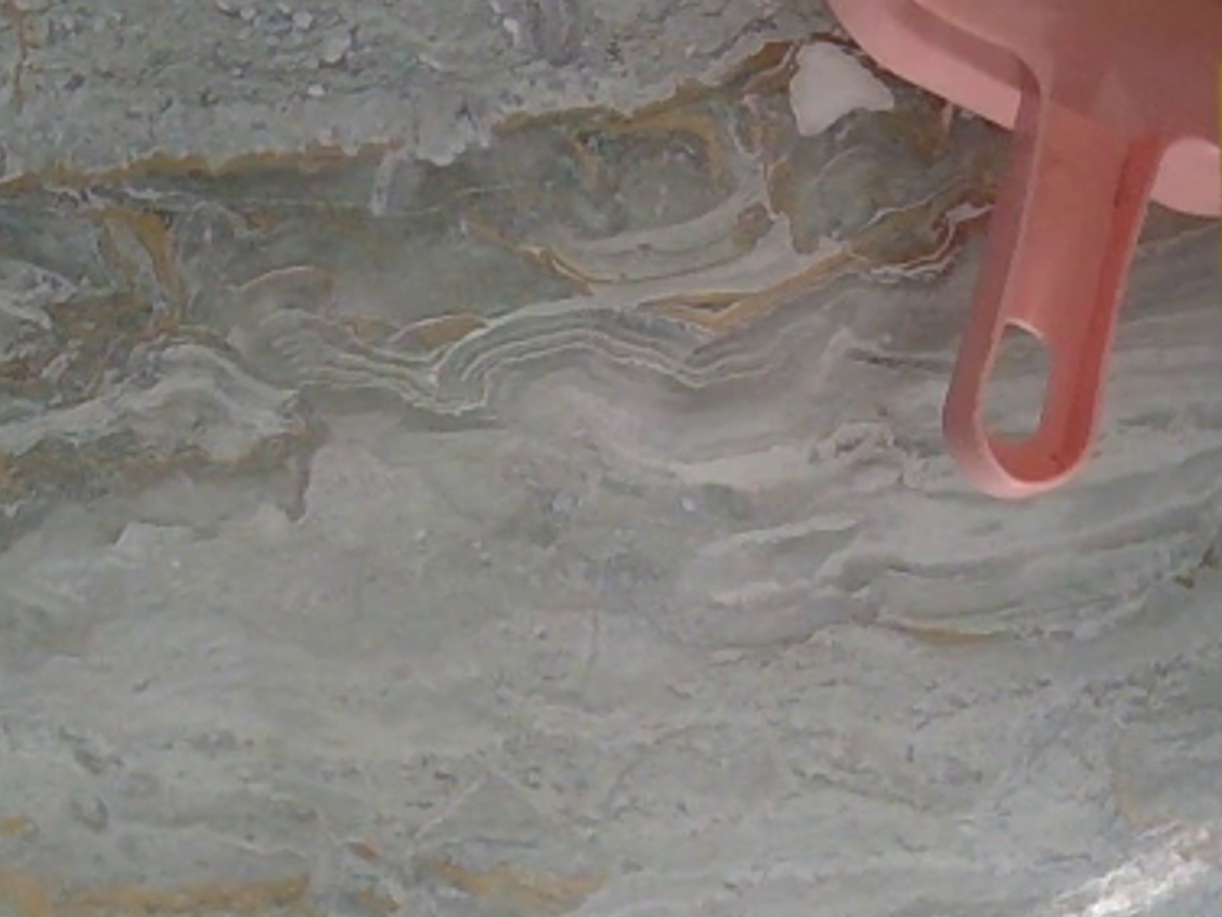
The handle at (1077, 183) lies at roughly 24 cm from the camera.
